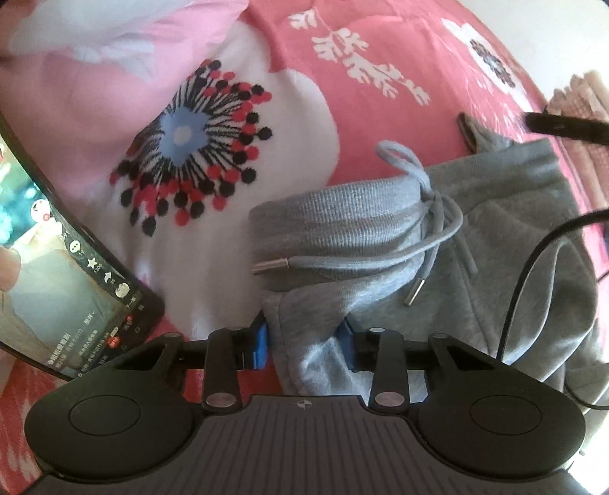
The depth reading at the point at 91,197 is 141 mm.
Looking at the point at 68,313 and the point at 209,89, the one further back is the point at 209,89.
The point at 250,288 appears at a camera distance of 167 mm.
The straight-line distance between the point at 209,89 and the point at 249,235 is 117 mm.
